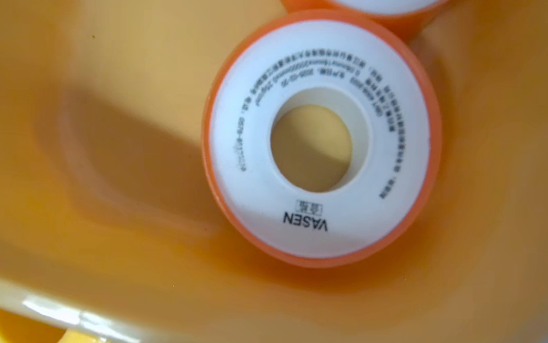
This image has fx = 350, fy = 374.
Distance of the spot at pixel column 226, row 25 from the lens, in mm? About 137 mm from the camera.
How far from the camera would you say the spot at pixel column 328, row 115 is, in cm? I'd say 13.1 cm.
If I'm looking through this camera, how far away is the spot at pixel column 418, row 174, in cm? Roughly 10.8 cm from the viewpoint.
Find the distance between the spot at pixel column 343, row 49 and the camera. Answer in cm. The camera is 11.3 cm from the spot at pixel column 343, row 49.
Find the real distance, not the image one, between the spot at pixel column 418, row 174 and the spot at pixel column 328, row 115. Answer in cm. They're about 3.9 cm apart.
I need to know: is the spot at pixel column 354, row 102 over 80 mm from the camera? yep
